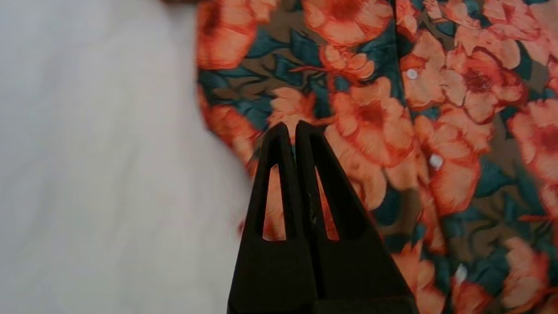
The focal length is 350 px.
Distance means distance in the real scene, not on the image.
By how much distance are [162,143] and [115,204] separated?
0.067 m

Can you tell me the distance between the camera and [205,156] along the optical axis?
0.323 metres

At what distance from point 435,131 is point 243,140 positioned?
0.209 meters

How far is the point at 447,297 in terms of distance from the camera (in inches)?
12.55

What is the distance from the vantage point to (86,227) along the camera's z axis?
0.926 ft

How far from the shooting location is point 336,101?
14.02 inches

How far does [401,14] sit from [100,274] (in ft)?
1.339

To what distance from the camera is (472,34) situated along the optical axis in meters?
0.431

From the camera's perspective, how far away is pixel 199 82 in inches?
13.40

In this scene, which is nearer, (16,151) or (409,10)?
(16,151)

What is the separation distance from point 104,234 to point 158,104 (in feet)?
0.417

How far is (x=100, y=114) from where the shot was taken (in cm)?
31.6

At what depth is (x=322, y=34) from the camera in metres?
0.400

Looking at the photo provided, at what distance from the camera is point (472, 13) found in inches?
17.53

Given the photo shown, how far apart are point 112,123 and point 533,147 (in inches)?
17.17

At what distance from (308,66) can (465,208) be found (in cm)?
20.8

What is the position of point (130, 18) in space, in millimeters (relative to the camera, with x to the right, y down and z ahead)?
(-158, -147, 360)

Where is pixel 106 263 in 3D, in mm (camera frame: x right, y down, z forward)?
(-140, 86, 278)

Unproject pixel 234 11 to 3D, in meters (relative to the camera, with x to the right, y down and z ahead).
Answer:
(-0.050, -0.161, 0.382)

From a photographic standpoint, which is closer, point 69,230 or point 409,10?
point 69,230
